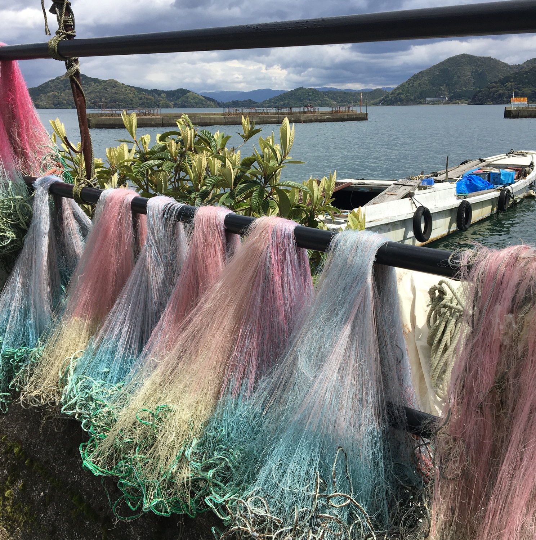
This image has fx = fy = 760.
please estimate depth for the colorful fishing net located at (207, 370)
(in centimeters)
approximately 198.2 cm
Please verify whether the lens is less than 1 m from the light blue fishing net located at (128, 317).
nope
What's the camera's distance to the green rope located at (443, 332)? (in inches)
approximately 81.3 in
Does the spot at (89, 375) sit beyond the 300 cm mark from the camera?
nope
